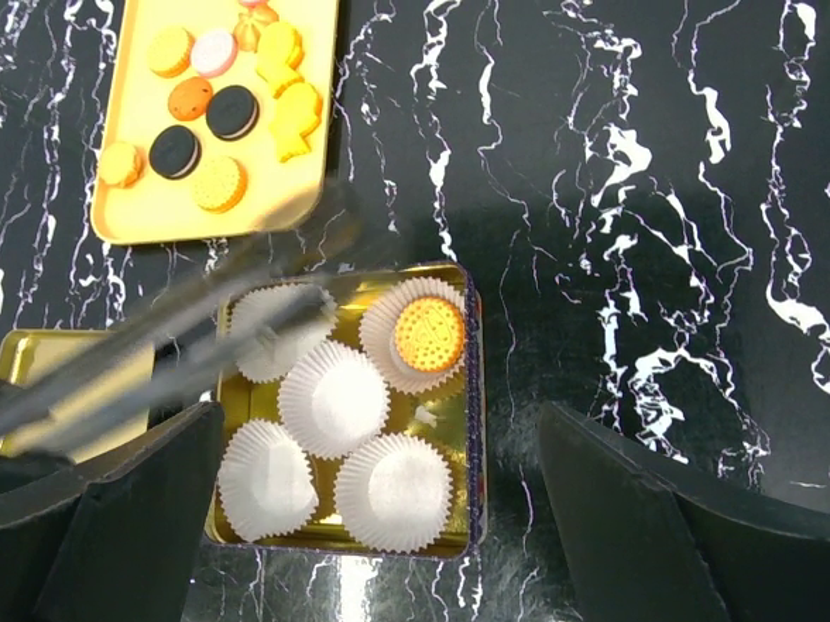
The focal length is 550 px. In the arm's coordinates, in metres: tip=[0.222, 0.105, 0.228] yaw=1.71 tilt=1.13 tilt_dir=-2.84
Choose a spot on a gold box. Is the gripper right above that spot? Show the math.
Gold box: pixel (474, 423)
Going straight down, the gripper lands at: (496, 450)
Offset right in the image: about -0.004 m
Offset up in the image: about 0.013 m
Image right, in the arm's axes = (cos(yaw), sin(yaw)) = (cos(1.71), sin(1.71)) = (-0.139, 0.990)
Image up, in the arm's axes = (-sin(yaw), cos(yaw)) = (-0.990, -0.139)
Move = offset right * image right + offset up * image up = -0.004 * (-0.139, 0.990) + 0.013 * (-0.990, -0.139) = (-0.012, -0.006) m
Goal = tip + move = (0.222, 0.105) + (-0.012, -0.006) = (0.210, 0.099) m
Distance to move = sqrt((-0.012)^2 + (-0.006)^2) = 0.013 m
Lined up (within 0.02 m)? 0.013 < 0.02, so yes
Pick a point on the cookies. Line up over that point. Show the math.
Cookies: pixel (216, 120)
Going straight down, the gripper lands at: (496, 450)
Offset right in the image: about -0.212 m
Offset up in the image: about 0.272 m
Image right, in the arm's axes = (cos(yaw), sin(yaw)) = (cos(1.71), sin(1.71)) = (-0.139, 0.990)
Image up, in the arm's axes = (-sin(yaw), cos(yaw)) = (-0.990, -0.139)
Move = offset right * image right + offset up * image up = -0.212 * (-0.139, 0.990) + 0.272 * (-0.990, -0.139) = (-0.240, -0.248) m
Goal = tip + move = (0.222, 0.105) + (-0.240, -0.248) = (-0.018, -0.143) m
Distance to move = sqrt((-0.240)^2 + (-0.248)^2) = 0.345 m
Lined up before the move (within 0.02 m)? 0.345 >= 0.02, so no
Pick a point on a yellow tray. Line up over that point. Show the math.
Yellow tray: pixel (209, 219)
Going straight down, the gripper lands at: (496, 450)
Offset right in the image: about -0.220 m
Offset up in the image: about 0.188 m
Image right, in the arm's axes = (cos(yaw), sin(yaw)) = (cos(1.71), sin(1.71)) = (-0.139, 0.990)
Image up, in the arm's axes = (-sin(yaw), cos(yaw)) = (-0.990, -0.139)
Move = offset right * image right + offset up * image up = -0.220 * (-0.139, 0.990) + 0.188 * (-0.990, -0.139) = (-0.156, -0.244) m
Goal = tip + move = (0.222, 0.105) + (-0.156, -0.244) = (0.066, -0.139) m
Distance to move = sqrt((-0.156)^2 + (-0.244)^2) = 0.290 m
Lined up before the move (within 0.02 m)? 0.290 >= 0.02, so no
